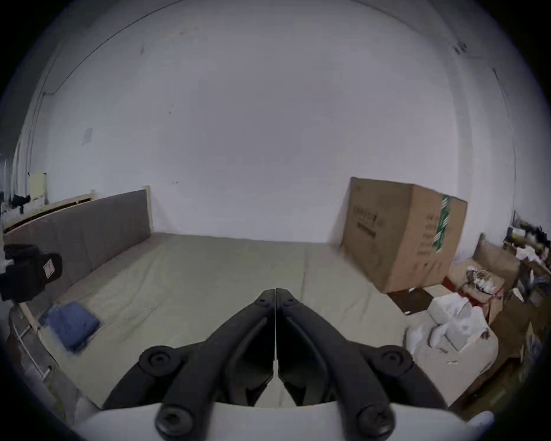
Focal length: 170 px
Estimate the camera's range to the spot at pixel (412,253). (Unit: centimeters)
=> 56.9 centimeters
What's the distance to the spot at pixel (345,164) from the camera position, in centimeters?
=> 105.3 centimeters
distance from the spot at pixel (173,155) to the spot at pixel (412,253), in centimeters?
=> 153.5 centimeters
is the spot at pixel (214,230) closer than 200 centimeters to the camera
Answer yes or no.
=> yes
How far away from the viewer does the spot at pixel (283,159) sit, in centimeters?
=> 104.3 centimeters
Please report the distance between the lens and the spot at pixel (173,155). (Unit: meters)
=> 1.005 meters
